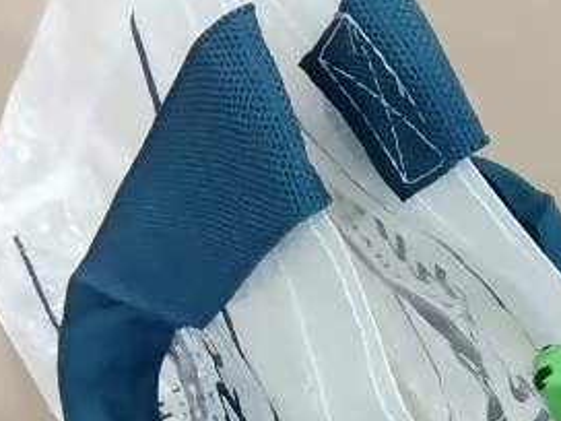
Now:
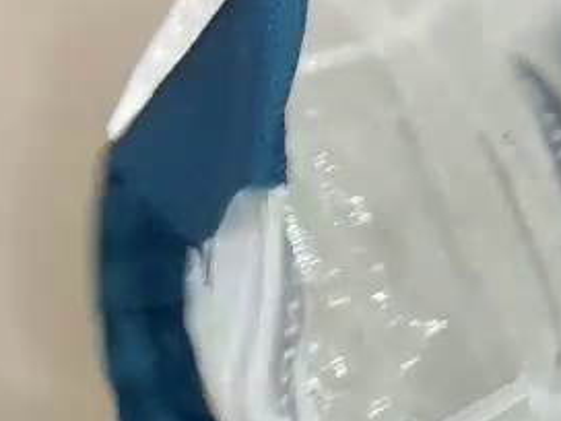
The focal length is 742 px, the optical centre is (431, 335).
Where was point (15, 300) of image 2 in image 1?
out of view
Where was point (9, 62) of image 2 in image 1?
out of view
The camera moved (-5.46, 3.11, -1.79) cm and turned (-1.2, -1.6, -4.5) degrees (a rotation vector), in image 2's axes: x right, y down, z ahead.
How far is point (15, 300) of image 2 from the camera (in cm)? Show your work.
Same point in image 1: out of view, so can't triangulate
Depth ≈ 33.0 cm
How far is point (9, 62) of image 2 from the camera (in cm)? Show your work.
Same point in image 1: out of view, so can't triangulate
Depth ≈ 32.1 cm
